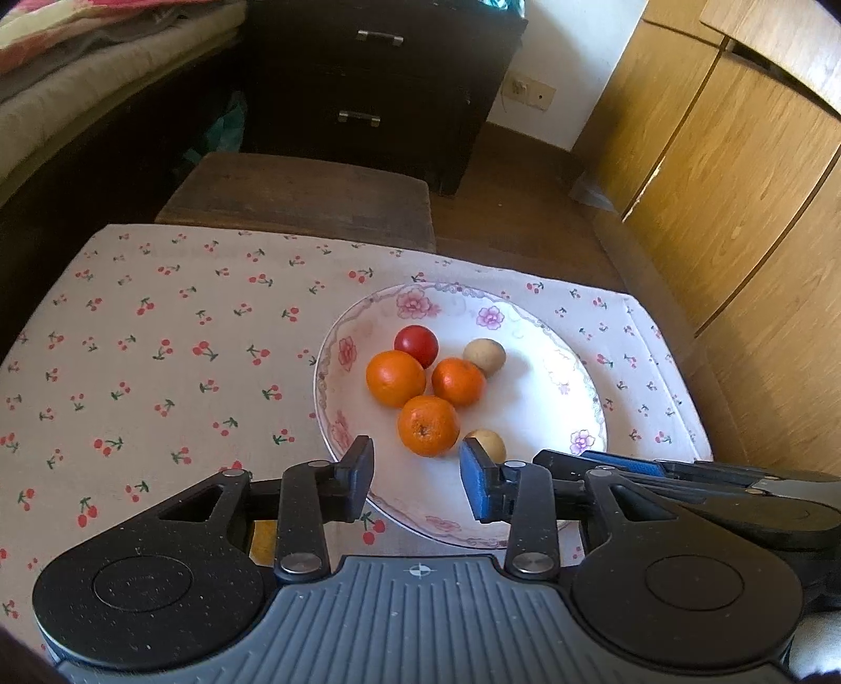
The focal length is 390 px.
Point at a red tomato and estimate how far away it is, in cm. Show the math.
Location: (416, 345)
Edges: (399, 331), (437, 356)
Size in the image = sqrt((437 - 399)**2 + (356 - 331)**2) = 45 px
Actual size ~ 2.8 cm
Distance = focal length * actual size / size in the image = 390 * 2.8 / 45 = 24.3 cm
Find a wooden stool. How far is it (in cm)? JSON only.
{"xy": [299, 194], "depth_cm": 36.1}
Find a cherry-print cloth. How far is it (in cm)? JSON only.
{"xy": [157, 358], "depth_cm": 21.3}
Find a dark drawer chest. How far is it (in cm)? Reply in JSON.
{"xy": [367, 79], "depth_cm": 66.8}
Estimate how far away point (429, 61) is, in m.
0.647
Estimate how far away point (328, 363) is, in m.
0.215
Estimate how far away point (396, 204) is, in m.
0.392
